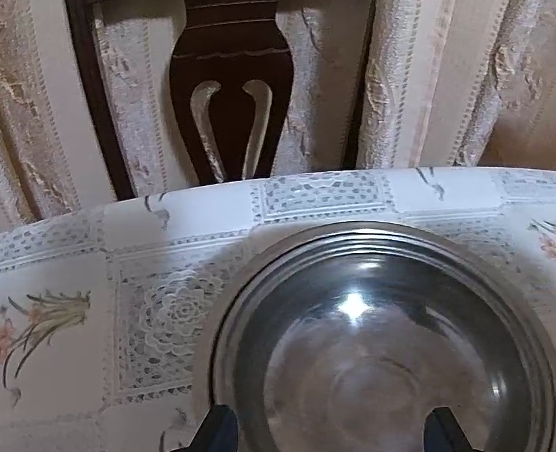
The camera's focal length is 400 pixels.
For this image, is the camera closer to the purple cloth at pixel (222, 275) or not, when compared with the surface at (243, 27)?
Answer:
not in view
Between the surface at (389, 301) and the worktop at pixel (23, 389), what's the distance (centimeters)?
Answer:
21.5
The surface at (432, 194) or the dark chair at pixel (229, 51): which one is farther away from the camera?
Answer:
dark chair at pixel (229, 51)
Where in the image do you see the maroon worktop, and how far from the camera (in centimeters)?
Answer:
not in frame
